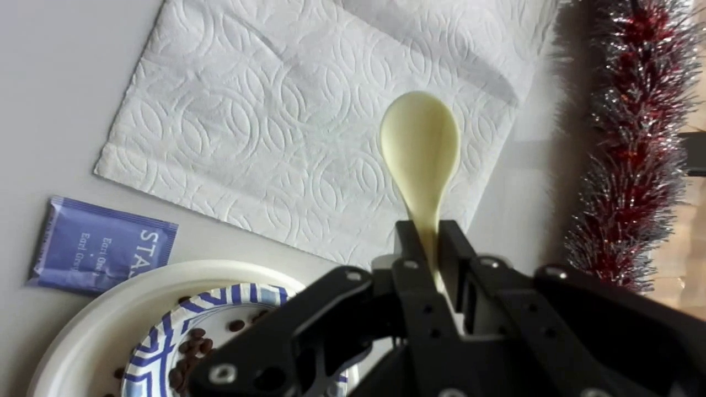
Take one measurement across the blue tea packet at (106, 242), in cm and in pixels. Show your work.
Actual size ≈ 5.8 cm
Opposite edges: (94, 293), (114, 210)
Size in pixels = √((114 - 94)² + (293 - 210)²) = 85 px
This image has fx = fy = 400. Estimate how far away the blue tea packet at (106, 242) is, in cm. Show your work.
Distance from the camera = focal length × actual size / size in pixels = 400 × 5.8 / 85 = 27.3 cm
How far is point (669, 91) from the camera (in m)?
0.359
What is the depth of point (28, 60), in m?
0.249
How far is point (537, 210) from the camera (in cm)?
37.7
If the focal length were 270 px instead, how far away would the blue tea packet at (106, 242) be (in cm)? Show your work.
Distance from the camera = focal length × actual size / size in pixels = 270 × 5.8 / 85 = 18.4 cm
